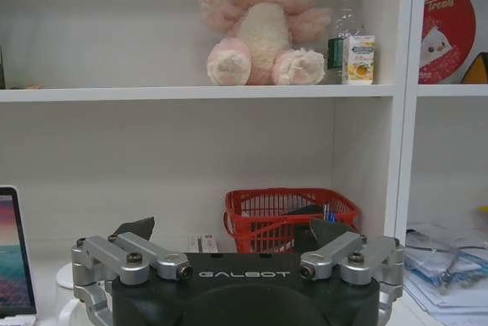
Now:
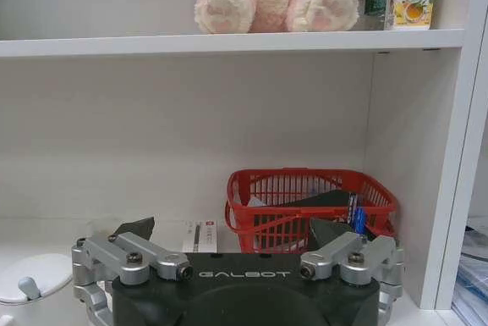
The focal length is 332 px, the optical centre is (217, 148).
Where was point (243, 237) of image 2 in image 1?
[240, 242]
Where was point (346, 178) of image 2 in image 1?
[318, 195]
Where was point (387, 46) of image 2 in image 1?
[345, 95]
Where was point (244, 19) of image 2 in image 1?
[244, 75]
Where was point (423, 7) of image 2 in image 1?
[367, 68]
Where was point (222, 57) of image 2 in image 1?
[217, 98]
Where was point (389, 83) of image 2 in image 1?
[347, 119]
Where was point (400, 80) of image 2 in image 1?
[355, 117]
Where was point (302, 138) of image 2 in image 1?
[282, 163]
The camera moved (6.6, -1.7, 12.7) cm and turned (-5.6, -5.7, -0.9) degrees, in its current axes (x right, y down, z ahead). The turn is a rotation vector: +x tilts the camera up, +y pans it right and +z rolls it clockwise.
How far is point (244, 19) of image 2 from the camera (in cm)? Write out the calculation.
In image 1: (244, 75)
Lens distortion: small
With the camera's turn undone = (244, 75) rotated by (5.6, 5.7, 0.9) degrees = (280, 40)
Parallax in x = 280 - 244 = 36 px
Pixels from centre = 280 - 217 = 63 px
Depth = (focal length * move right - pixels from centre * move ahead) / parallax = (332 * 6.6 - 63 * 12.7) / 36 = (2191.2 - 800.1) / 36 = 1391.1 / 36 = 38.6 cm
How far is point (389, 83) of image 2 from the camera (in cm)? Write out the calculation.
In image 1: (347, 119)
Lens distortion: small
With the camera's turn undone = (347, 119) rotated by (5.6, 5.7, 0.9) degrees = (390, 86)
Parallax in y = 86 - 83 = 3 px, too small to triangulate
Estimated depth ≈ 52.6 cm
